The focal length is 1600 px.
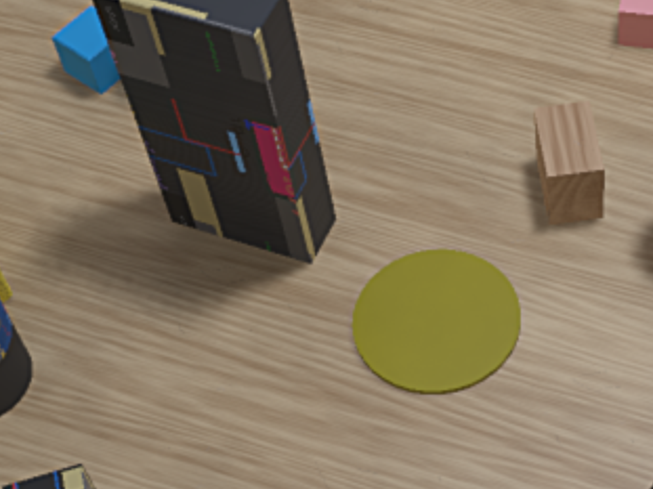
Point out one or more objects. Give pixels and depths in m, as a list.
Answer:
- cube (87, 51): 1.006 m
- box (219, 99): 0.834 m

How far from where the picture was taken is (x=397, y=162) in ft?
3.170

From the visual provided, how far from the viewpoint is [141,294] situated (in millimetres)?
935

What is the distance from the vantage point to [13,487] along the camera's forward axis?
774mm

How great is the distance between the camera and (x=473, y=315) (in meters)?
0.890

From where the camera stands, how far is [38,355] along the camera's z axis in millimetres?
920
